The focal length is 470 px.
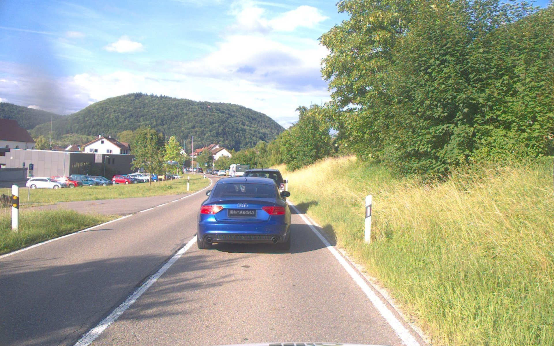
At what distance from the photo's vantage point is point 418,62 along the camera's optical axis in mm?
16830

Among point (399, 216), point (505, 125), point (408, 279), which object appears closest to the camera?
point (408, 279)

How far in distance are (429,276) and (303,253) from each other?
3230 mm

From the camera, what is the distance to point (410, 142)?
18.1m

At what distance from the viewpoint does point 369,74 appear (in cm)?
2186

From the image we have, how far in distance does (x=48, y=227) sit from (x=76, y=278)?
4.89 m

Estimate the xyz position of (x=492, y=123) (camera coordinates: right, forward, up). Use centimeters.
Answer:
(839, 1849, 177)

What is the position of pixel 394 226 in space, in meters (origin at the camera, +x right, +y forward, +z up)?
(2.58, 10.67, -1.23)

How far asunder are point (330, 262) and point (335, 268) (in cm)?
43

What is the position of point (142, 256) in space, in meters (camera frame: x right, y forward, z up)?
(-2.48, 8.29, -1.46)

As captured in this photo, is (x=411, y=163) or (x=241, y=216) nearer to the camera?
(x=241, y=216)

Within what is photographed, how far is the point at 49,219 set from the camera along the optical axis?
11.6 m

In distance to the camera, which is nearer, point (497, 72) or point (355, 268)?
point (355, 268)

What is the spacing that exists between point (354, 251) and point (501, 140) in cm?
901

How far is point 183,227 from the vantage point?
12617mm

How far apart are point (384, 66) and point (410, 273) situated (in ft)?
56.2

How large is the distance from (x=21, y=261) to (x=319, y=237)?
6.18m

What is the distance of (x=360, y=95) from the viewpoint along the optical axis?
26.1 metres

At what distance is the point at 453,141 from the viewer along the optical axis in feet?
56.2

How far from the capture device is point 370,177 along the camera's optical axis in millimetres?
24509

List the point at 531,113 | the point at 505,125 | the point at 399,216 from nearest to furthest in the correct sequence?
the point at 399,216, the point at 531,113, the point at 505,125

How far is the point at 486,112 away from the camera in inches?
622

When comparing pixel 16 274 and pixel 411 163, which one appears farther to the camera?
pixel 411 163
